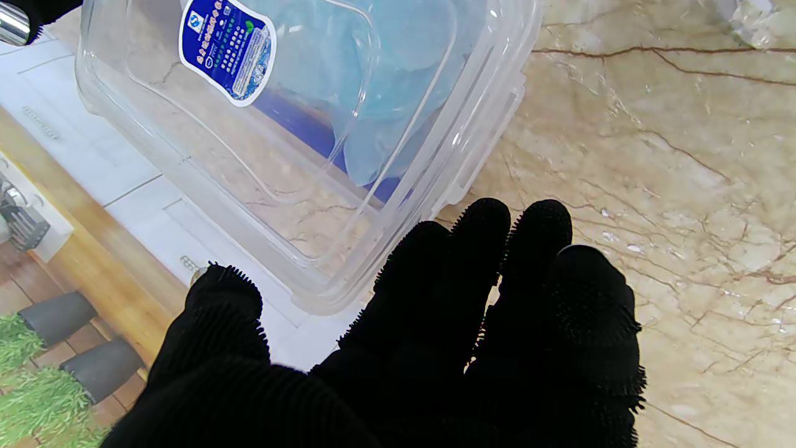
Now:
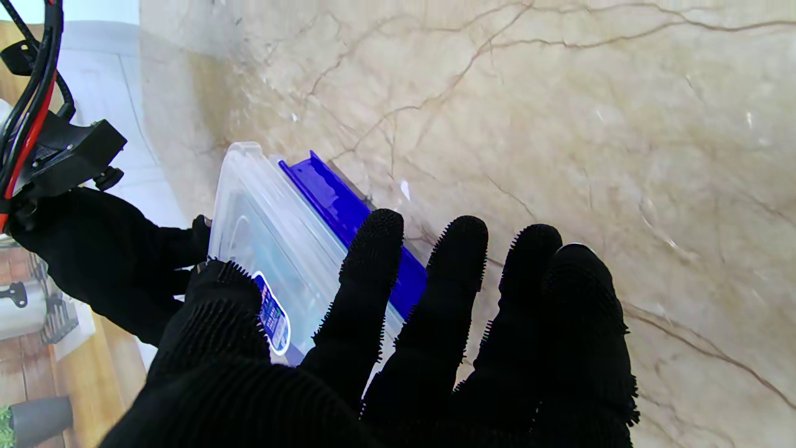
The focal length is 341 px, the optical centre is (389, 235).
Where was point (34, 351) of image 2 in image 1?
[14, 260]
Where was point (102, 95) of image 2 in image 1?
out of view
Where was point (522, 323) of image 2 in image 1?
on the gripper
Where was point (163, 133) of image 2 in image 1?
out of view
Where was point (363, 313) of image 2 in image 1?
on the gripper
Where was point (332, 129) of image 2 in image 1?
out of view
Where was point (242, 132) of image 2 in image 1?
out of view
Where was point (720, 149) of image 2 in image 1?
out of view
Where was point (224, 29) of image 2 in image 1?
out of view
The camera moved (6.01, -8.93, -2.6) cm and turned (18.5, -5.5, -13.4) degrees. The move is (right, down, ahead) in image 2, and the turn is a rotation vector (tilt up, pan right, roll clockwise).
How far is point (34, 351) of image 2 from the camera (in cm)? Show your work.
Match in image 1: (14, 260)
Lens distortion: too large to triangulate
Estimated depth ≈ 41.9 cm
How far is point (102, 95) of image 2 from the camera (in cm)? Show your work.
Match in image 1: out of view, so can't triangulate
Estimated depth ≈ 75.9 cm
